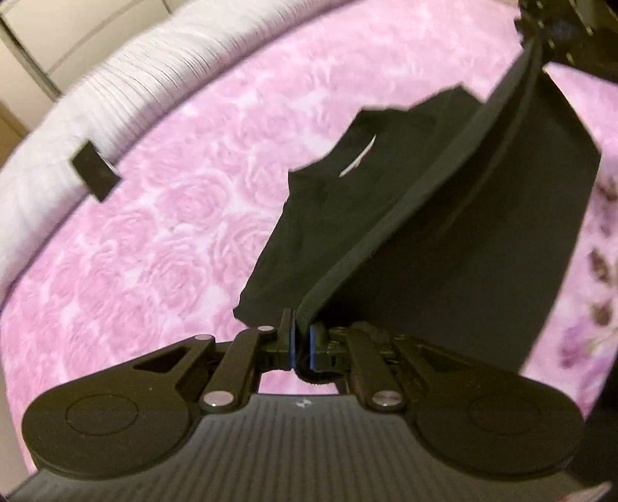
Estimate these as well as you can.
- So which is further, the spot at 140,241 or the spot at 139,168?
- the spot at 139,168
- I'd like to know which is nearer the camera: the spot at 246,65 or the spot at 290,256.
- the spot at 290,256
- Of the spot at 144,328 and the spot at 392,76, which one is farther from the camera?
- the spot at 392,76
- What's the distance from my viewpoint to the spot at 129,307?
- approximately 379 mm
- How far is the spot at 246,65 located from the spot at 139,168?
- approximately 350 mm
